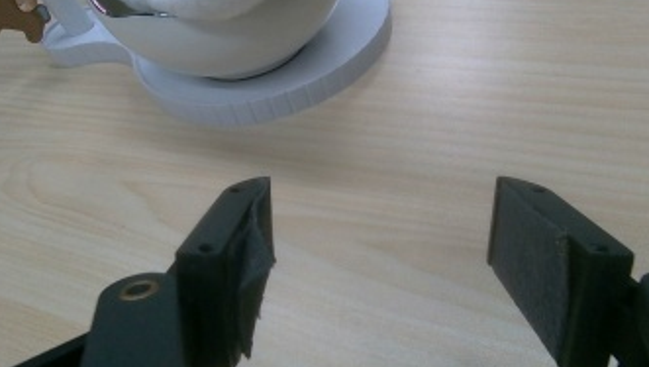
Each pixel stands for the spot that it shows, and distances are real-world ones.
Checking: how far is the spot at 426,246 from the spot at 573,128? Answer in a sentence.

They're about 9.2 cm apart.

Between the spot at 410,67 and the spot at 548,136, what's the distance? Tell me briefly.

Estimated: 8.5 cm.

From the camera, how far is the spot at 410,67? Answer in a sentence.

I'd estimate 24.0 cm.

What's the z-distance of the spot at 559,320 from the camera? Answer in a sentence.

It's 7.1 cm away.

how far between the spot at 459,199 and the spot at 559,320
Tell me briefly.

Best guess: 11.2 cm.

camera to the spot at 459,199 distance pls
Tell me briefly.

18.1 cm from the camera.

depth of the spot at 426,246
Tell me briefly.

17.1 cm, roughly.

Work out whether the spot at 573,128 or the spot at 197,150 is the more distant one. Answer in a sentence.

The spot at 197,150 is the more distant one.

